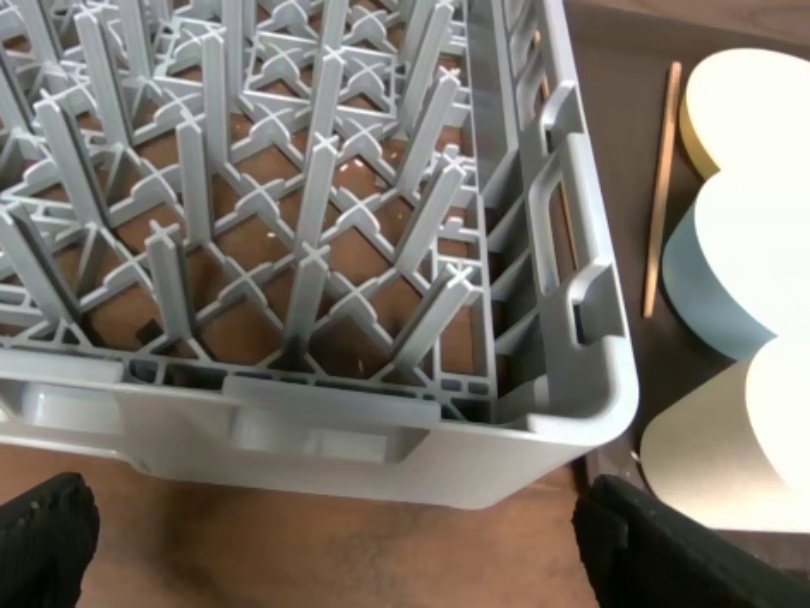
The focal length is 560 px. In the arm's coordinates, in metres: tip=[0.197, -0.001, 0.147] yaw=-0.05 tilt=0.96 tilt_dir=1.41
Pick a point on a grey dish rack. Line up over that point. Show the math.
Grey dish rack: at (88, 217)
Spot straight below the gripper: (268, 566)
Gap right in the picture ≈ -0.095 m
Gap up in the picture ≈ 0.147 m
Picture right, in the arm's axes = (cos(yaw), sin(yaw)) = (cos(-0.05), sin(-0.05)) = (0.999, -0.050)
Picture up, in the arm's axes = (-sin(yaw), cos(yaw)) = (0.050, 0.999)
Move = gap right × picture right + gap up × picture up = -0.095 × (0.999, -0.050) + 0.147 × (0.050, 0.999) = (-0.088, 0.152) m
New position = tip + move = (0.197, -0.001) + (-0.088, 0.152) = (0.109, 0.151) m
Distance to move = √((-0.088)² + 0.152²) = 0.176 m
Already lined up (within 0.02 m)? 0.176 ≥ 0.02, so no
